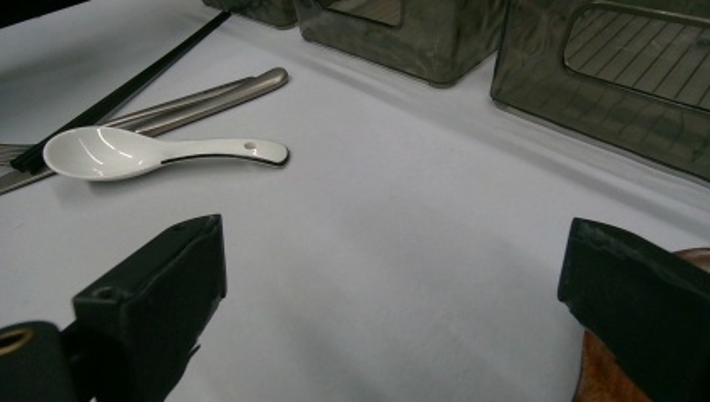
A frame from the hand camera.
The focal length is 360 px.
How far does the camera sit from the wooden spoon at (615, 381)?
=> 0.095 metres
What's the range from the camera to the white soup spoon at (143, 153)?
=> 0.205 metres
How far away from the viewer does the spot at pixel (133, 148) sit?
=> 0.207 metres
